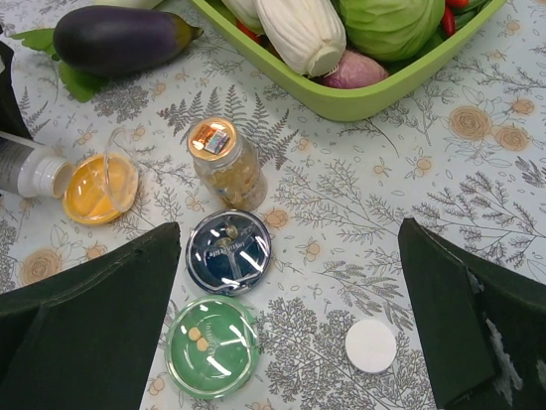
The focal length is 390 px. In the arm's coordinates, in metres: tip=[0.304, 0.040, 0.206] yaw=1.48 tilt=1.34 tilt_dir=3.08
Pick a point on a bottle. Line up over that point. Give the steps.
Bottle: at (22, 167)
Where the gripper would land: (316, 309)
Offset right in the picture ≈ -0.245 m
Offset up in the picture ≈ 0.107 m
Picture right, in the arm's axes = (cos(yaw), sin(yaw)) = (cos(1.48), sin(1.48)) = (0.091, 0.996)
Picture up, in the arm's axes = (-sin(yaw), cos(yaw)) = (-0.996, 0.091)
Move = offset right × picture right + offset up × picture up = -0.245 × (0.091, 0.996) + 0.107 × (-0.996, 0.091) = (-0.129, -0.234) m
New position = tip + move = (0.304, 0.040) + (-0.129, -0.234) = (0.175, -0.194) m
Length of the move = √((-0.129)² + (-0.234)²) = 0.267 m
Lined up before the move (within 0.02 m)? 0.267 ≥ 0.02, so no
